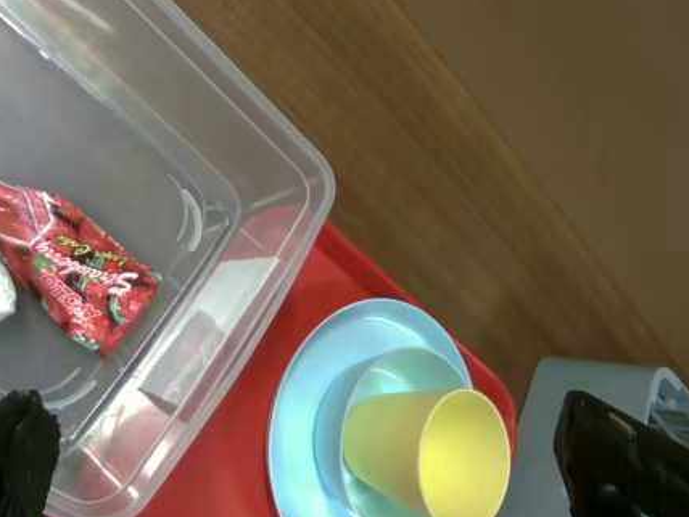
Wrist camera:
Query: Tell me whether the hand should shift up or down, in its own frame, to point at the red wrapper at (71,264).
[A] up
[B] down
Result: [B]
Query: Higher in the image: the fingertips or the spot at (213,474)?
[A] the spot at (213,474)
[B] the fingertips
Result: [B]
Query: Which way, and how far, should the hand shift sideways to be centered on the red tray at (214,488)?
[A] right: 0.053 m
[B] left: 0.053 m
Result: [B]
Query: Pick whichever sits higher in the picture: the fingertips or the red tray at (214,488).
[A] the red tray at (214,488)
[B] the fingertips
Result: [B]
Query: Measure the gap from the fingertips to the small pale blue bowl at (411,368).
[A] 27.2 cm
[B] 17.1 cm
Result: [A]
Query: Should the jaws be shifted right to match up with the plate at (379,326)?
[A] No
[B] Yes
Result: [B]
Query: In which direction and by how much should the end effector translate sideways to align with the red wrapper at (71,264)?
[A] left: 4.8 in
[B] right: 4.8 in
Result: [A]
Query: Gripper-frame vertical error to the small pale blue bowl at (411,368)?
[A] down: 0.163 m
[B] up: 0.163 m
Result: [A]
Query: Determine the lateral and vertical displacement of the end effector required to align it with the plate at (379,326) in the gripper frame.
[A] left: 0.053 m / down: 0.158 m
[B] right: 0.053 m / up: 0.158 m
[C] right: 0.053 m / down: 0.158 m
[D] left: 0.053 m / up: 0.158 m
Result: [C]
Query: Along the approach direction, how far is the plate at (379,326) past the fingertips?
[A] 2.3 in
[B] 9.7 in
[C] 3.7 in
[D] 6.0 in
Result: [B]
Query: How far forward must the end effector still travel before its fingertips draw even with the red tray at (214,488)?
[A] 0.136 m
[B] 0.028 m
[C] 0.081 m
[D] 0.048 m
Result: [A]
